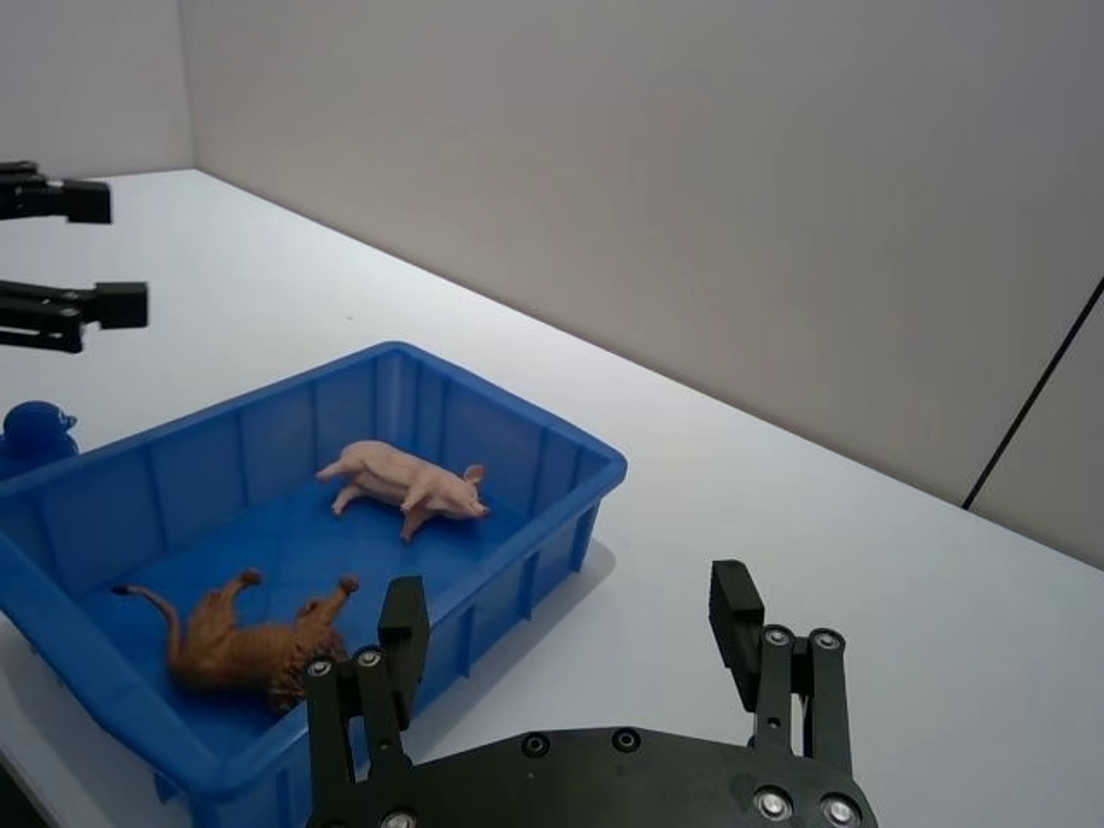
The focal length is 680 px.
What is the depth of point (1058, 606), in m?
0.422
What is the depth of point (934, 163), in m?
0.439
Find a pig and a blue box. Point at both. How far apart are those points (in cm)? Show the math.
Pig: at (382, 473), depth ≈ 38.8 cm
Blue box: at (209, 495), depth ≈ 35.2 cm
Difference across the image ≈ 8.2 cm
Depth difference = 38.8 − 35.2 = 3.6 cm
Distance = √(difference across the image² + depth difference²) = √(8.2² + 3.6²) = 9.0 cm
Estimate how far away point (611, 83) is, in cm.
54.5
